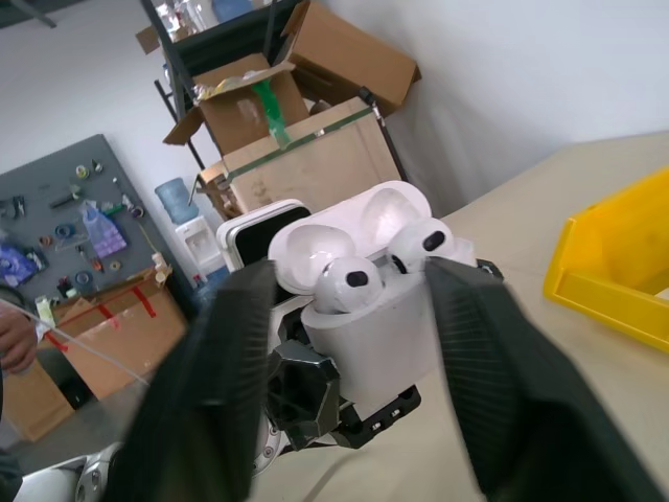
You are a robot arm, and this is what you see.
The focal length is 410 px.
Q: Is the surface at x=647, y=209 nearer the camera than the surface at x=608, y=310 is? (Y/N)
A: N
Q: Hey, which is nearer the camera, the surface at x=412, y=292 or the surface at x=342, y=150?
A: From the camera's viewpoint, the closer of the surface at x=412, y=292 and the surface at x=342, y=150 is the surface at x=412, y=292.
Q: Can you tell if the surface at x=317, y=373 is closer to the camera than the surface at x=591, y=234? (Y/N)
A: Y
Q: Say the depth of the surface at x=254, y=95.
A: Measured from the camera, the surface at x=254, y=95 is 102.1 cm away.
